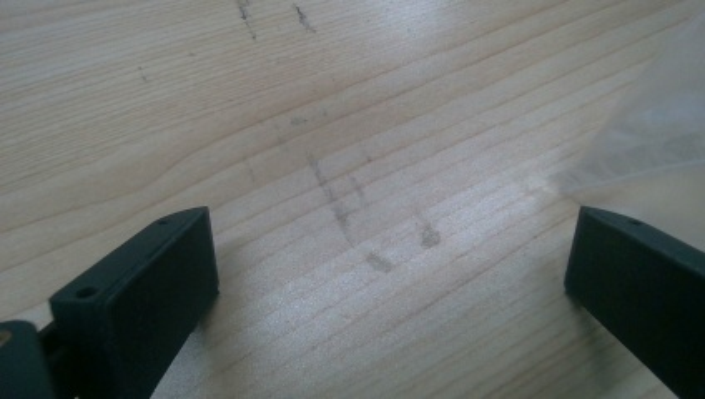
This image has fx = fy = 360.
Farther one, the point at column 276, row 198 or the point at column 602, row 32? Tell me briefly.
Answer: The point at column 602, row 32 is further away.
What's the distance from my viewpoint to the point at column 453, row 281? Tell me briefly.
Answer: 0.105 metres or so.
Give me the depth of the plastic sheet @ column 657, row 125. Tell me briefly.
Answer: The plastic sheet @ column 657, row 125 sits about 0.126 metres away.
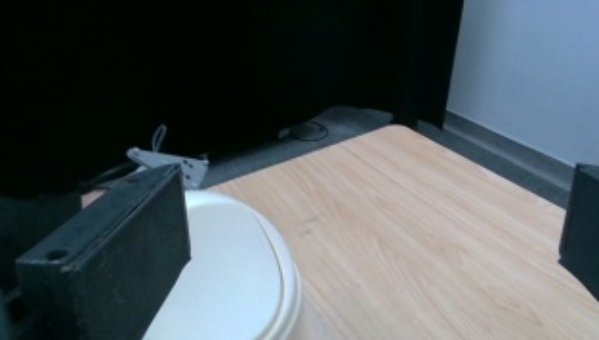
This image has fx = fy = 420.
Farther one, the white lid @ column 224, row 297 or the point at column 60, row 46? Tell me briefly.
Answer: The point at column 60, row 46 is further away.
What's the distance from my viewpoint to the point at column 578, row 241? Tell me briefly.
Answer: 0.085 metres or so.
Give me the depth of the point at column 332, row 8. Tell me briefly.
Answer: The point at column 332, row 8 sits about 1.496 metres away.
